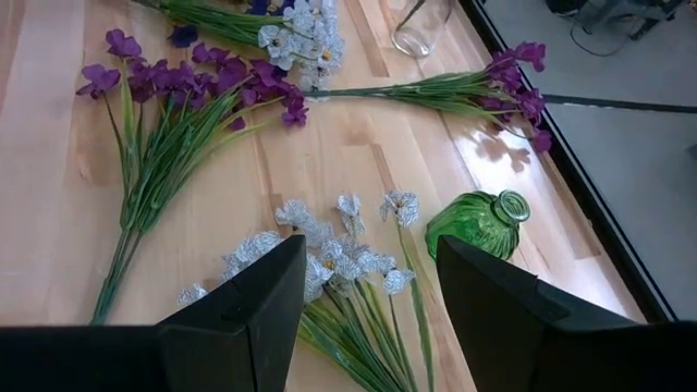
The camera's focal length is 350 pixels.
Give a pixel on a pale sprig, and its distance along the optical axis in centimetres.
(327, 261), 23.2 centimetres
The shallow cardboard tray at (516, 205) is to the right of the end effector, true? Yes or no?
I don't see a shallow cardboard tray.
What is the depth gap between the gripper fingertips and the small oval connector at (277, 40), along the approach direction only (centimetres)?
I can't answer that: there isn't a small oval connector in the photo.
